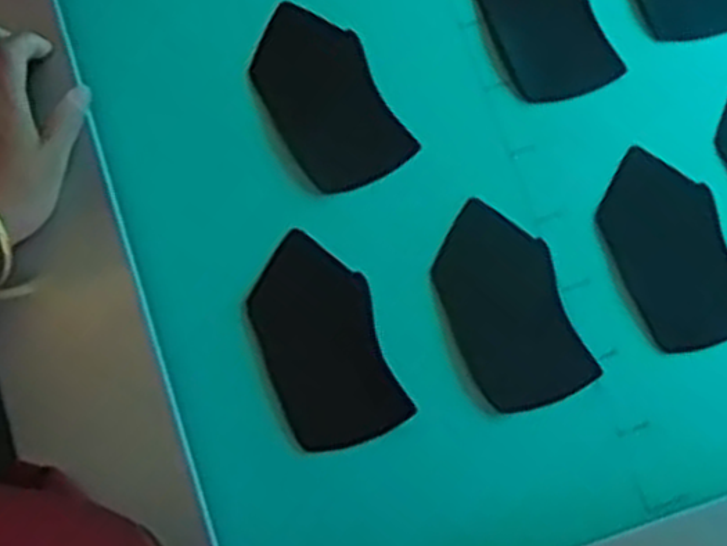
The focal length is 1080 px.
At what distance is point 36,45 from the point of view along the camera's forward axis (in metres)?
0.691

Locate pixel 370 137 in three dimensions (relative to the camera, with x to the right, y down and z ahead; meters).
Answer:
(0.005, -0.091, 0.734)

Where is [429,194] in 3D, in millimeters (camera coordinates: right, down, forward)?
(45, -52, 722)

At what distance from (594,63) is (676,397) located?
0.238 metres

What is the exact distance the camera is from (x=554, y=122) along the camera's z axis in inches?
29.10

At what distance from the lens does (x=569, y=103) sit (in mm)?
742

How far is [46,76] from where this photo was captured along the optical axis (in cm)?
72.0

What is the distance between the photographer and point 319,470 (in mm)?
673

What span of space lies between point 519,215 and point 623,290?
84mm

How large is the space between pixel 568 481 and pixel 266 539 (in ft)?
0.635

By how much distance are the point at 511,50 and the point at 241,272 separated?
0.245m

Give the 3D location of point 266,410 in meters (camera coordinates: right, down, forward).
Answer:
(-0.061, 0.087, 0.680)

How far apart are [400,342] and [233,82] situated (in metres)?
0.215

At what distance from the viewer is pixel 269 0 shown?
76.0 cm

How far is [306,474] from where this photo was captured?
2.205 feet

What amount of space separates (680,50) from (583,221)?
0.480ft

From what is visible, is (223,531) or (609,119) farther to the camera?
(609,119)

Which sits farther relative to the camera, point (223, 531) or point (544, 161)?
point (544, 161)

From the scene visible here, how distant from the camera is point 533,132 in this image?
73.7 centimetres

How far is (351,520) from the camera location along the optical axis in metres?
0.670
